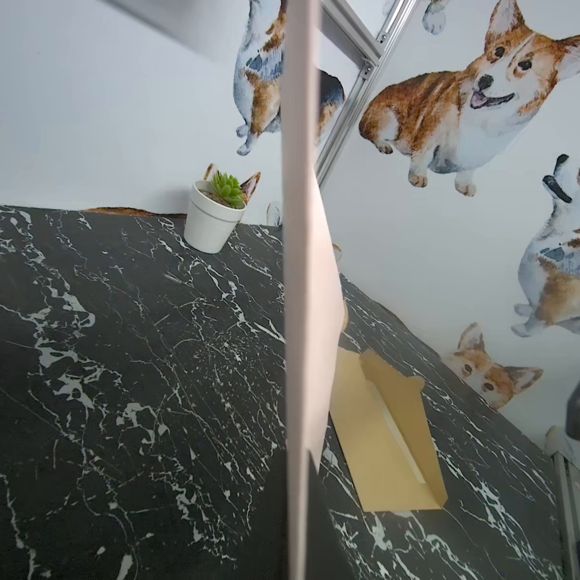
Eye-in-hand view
> What's the lateral misalignment of the brown envelope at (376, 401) relative to the jaws? [inches] Count right as positive.
4.5
> How much does the wrist need to advance for the fingertips to be even with the brown envelope? [inches]
10.5
